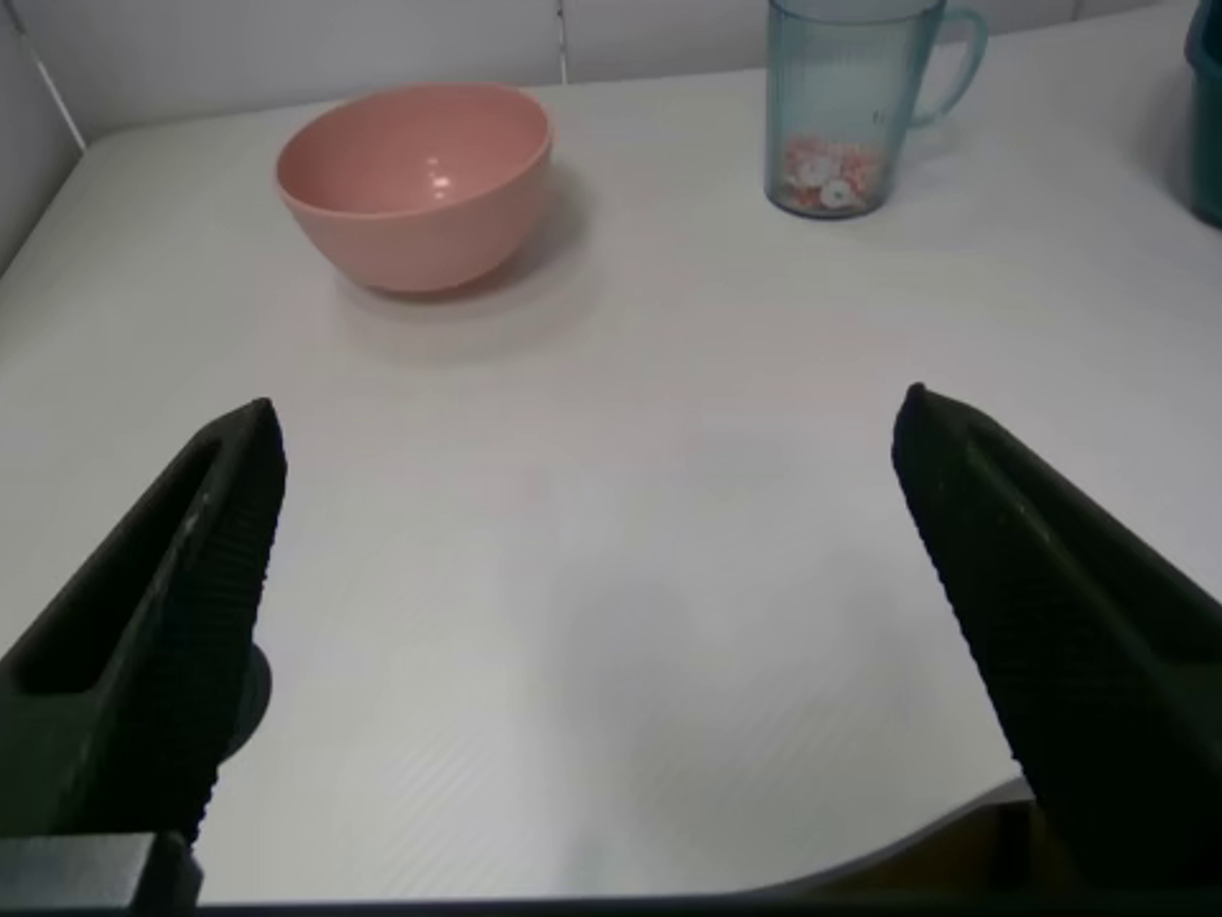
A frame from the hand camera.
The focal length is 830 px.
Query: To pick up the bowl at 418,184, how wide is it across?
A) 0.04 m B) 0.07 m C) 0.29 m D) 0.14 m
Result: D)
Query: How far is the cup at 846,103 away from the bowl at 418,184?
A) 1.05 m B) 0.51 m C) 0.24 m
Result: C)
